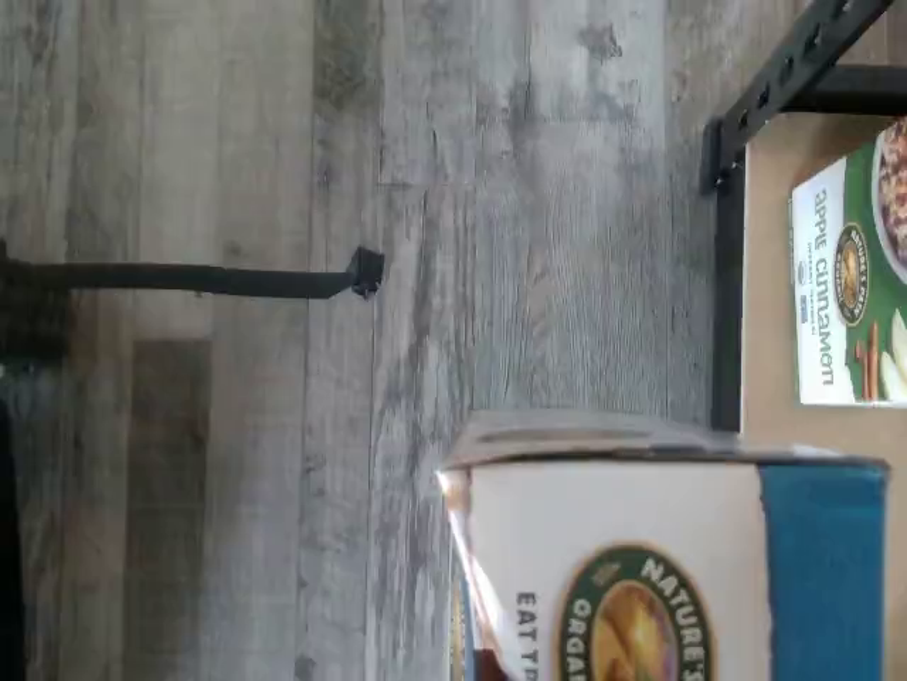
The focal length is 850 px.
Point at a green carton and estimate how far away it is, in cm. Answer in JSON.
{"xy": [849, 283], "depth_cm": 41.9}
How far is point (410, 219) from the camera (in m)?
0.60
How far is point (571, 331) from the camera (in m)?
0.59
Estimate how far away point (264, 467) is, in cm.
58.8
